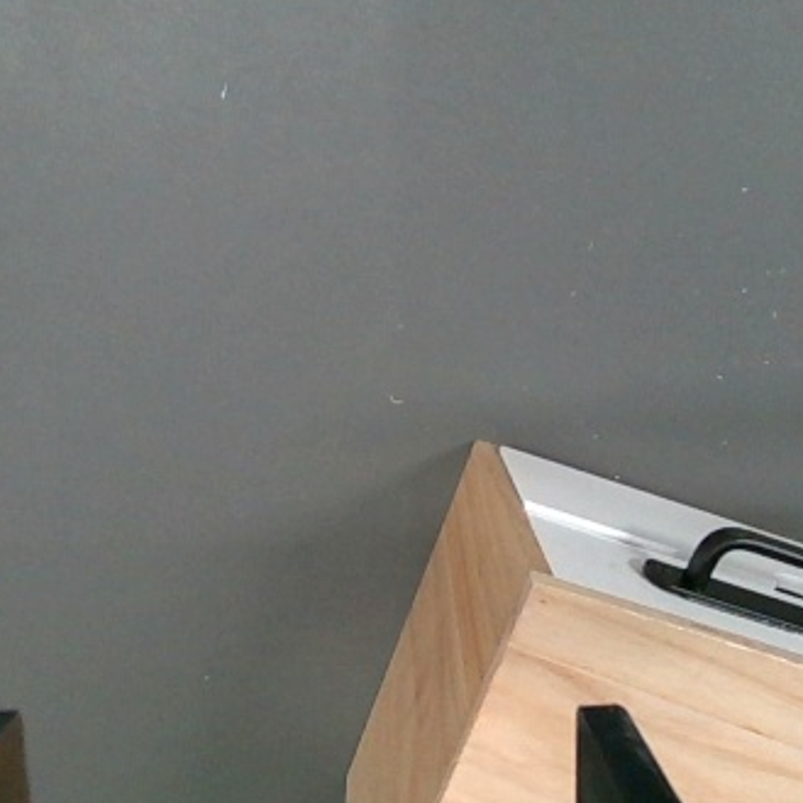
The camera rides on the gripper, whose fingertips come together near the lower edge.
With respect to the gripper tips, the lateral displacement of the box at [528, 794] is 8.1 centimeters right.
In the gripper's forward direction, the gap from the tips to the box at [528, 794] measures 23.1 centimeters.
